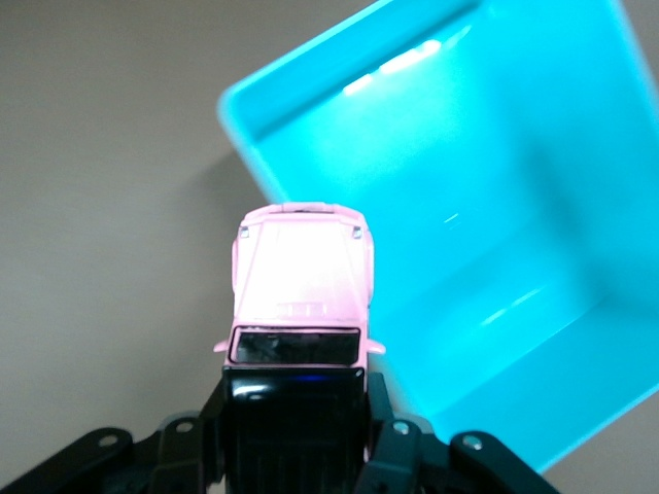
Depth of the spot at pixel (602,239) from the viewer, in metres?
0.358 m, roughly.
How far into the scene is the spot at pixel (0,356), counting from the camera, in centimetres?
That's 31.2 cm.
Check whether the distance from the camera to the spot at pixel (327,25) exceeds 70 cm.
No.
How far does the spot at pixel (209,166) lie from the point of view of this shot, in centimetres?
I'd estimate 31.7 cm.
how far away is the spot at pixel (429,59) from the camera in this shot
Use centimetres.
It's roughly 33.3 cm from the lens.
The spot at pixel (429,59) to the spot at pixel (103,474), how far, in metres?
My estimate is 0.348 m.
